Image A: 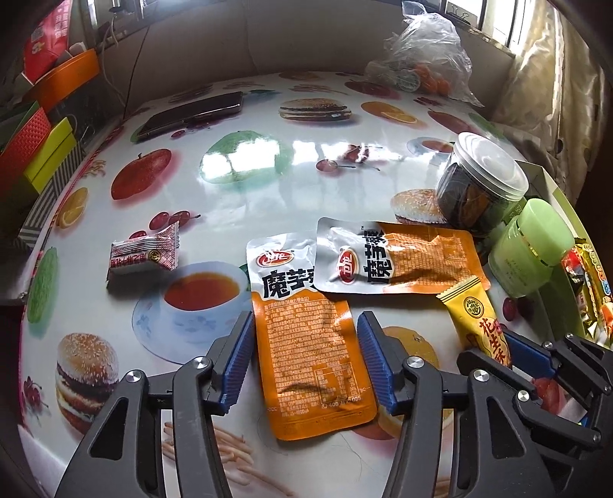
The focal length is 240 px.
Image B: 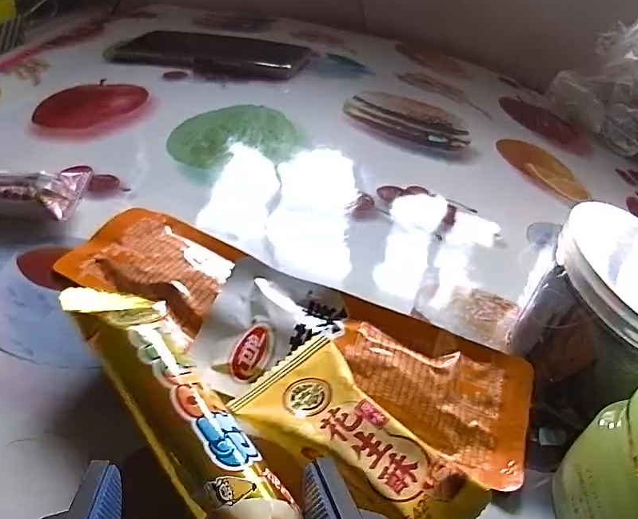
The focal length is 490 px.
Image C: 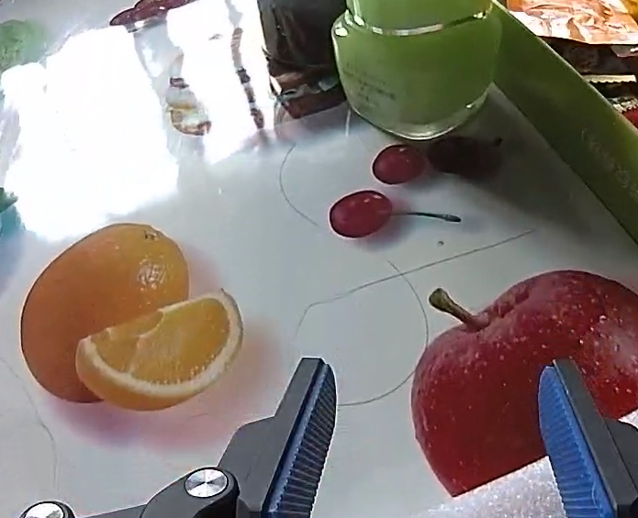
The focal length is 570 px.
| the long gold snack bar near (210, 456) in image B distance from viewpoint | 4.5 inches. |
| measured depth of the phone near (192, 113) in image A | 10.0 inches. |
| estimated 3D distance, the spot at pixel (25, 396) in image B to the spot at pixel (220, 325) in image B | 2.9 inches. |
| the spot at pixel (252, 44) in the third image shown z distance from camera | 9.9 inches. |
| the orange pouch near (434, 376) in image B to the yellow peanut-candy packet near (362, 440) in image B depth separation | 1.4 inches. |
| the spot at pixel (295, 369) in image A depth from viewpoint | 4.2 inches. |
